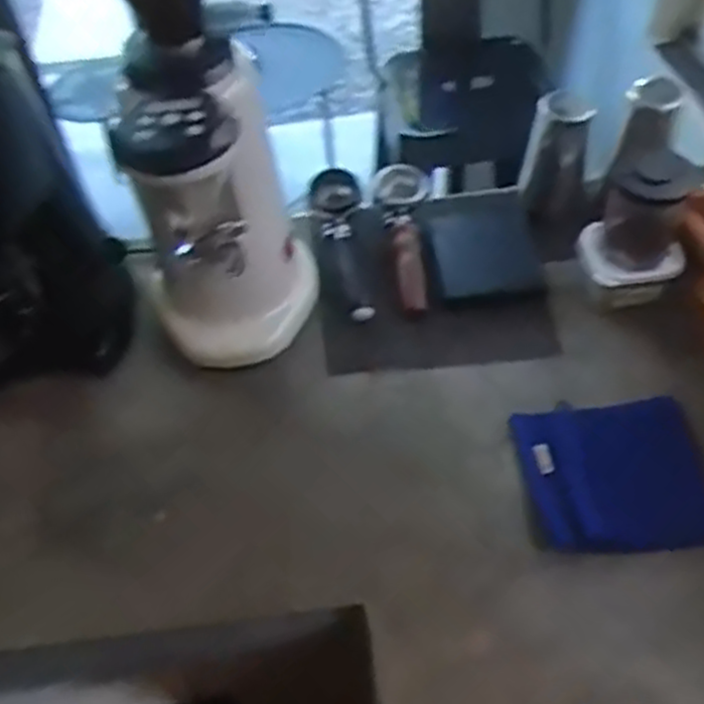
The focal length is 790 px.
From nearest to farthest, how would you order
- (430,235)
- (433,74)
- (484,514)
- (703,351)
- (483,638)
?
(483,638), (484,514), (703,351), (430,235), (433,74)

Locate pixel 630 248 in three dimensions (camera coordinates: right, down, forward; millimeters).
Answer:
(338, -123, 992)

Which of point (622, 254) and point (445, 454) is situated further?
point (622, 254)

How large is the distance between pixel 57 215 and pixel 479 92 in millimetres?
1092

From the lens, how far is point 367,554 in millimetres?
847

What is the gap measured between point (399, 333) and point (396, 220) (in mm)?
187

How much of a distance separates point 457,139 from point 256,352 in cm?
98.6

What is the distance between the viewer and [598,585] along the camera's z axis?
768mm

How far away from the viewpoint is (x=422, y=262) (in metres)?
1.05

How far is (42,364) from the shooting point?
1.01 meters

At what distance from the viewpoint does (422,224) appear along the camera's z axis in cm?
110.8

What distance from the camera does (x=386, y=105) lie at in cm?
165.1

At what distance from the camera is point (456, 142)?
1789 mm

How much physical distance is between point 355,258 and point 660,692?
0.65 meters

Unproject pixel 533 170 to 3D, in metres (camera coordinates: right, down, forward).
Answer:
(0.248, -0.245, 1.123)

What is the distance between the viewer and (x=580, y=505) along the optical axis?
0.82 meters

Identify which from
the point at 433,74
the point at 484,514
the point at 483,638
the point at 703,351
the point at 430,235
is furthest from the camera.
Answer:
the point at 433,74

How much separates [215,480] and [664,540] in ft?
1.56

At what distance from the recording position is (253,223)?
2.976 feet

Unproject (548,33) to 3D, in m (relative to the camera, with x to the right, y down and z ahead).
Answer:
(0.396, -0.638, 1.697)

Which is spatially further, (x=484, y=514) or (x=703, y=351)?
(x=703, y=351)

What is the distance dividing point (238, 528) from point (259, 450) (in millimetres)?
92
